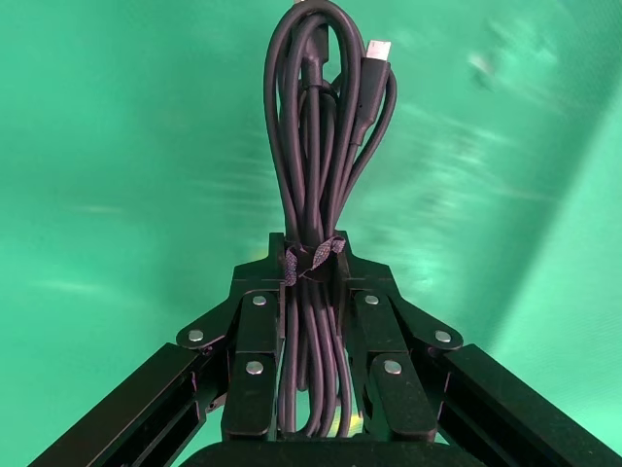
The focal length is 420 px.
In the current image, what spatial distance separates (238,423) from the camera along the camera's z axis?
3.15 inches

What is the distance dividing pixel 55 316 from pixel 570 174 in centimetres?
23.7

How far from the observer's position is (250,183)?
18.2 centimetres

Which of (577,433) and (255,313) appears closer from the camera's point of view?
(577,433)

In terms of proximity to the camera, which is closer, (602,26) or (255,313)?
(255,313)

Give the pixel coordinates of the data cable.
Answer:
(323, 145)

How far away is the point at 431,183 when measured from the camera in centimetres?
18.4

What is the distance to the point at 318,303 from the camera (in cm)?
14.9

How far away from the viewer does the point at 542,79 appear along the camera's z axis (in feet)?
0.58

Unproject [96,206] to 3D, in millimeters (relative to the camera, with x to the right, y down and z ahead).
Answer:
(-95, -12, 182)

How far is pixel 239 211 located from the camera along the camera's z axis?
0.603ft

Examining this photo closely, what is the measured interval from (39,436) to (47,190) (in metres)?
0.12

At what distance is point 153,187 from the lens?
182mm

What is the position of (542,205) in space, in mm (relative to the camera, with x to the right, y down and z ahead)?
(98, -12, 186)

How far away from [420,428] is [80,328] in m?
0.17

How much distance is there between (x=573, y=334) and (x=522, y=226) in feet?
0.18

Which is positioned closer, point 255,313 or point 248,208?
point 255,313

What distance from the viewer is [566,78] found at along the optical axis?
178 millimetres
